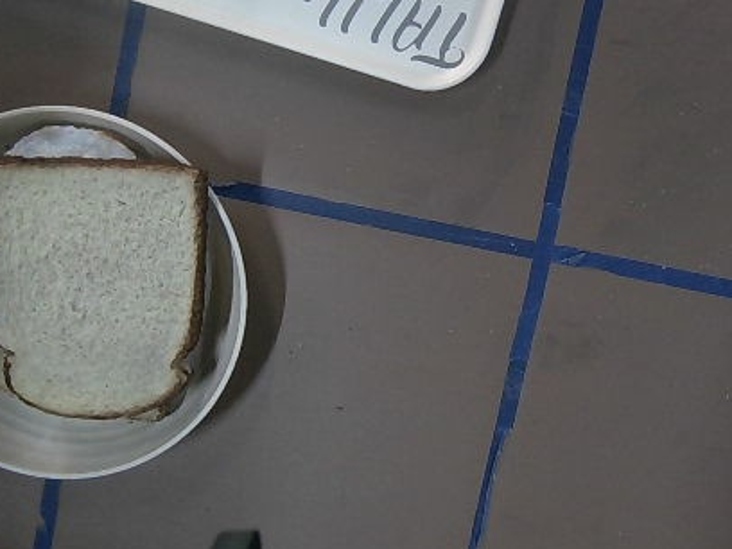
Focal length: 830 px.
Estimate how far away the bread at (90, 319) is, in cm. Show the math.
Real size ≈ 13.7 cm
Edge pixels: (90, 160), (90, 417)
Size in pixels = 417 - 160 = 257 px
Distance from the camera = focal length · real size / size in pixels = 830 · 13.7 / 257 = 44.2 cm
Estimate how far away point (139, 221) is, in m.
0.425
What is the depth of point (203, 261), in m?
0.433
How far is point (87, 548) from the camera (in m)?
0.481
